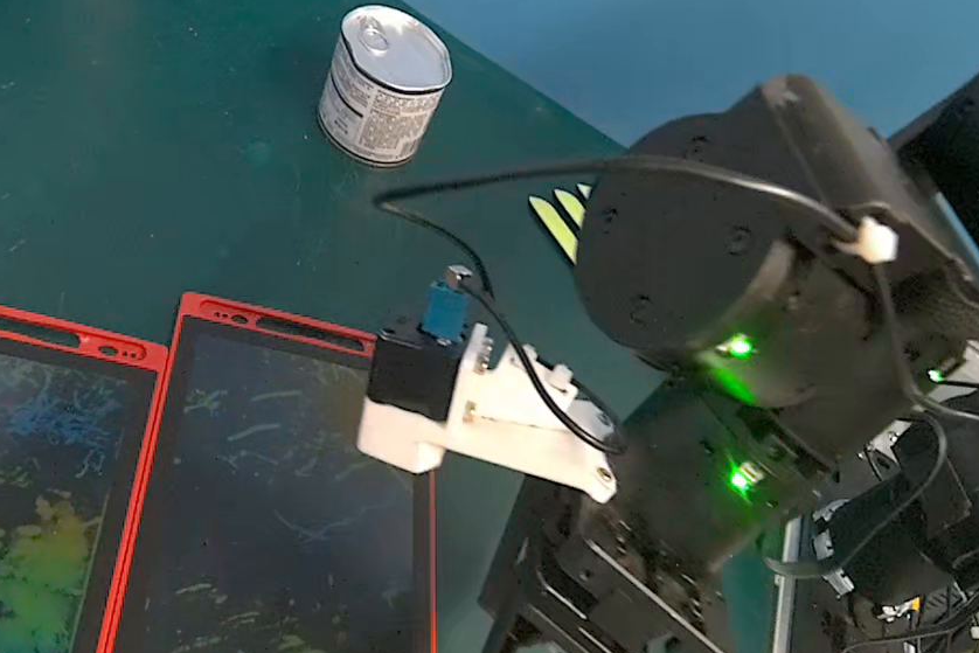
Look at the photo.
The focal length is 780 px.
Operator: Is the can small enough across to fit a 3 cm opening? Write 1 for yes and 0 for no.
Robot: 0
